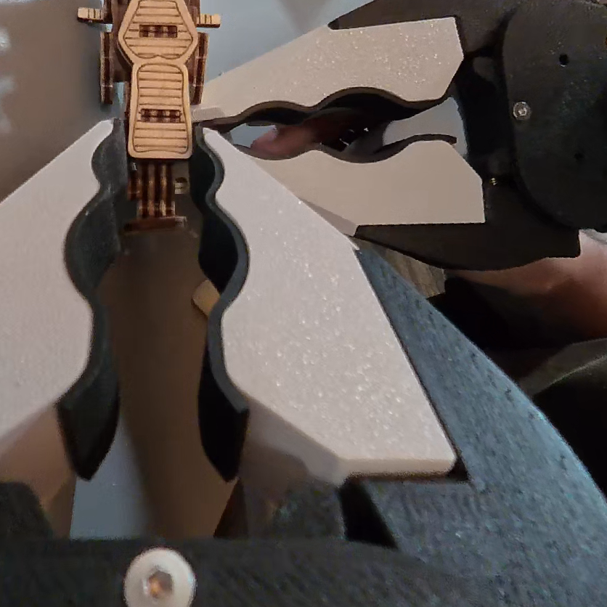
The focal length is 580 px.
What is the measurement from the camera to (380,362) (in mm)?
83

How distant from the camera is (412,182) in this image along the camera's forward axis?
17.6 cm

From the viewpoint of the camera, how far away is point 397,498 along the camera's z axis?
0.229 feet

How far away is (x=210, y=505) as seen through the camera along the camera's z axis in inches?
7.29

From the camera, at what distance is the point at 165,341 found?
0.564ft

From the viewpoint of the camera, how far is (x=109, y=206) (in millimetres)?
98
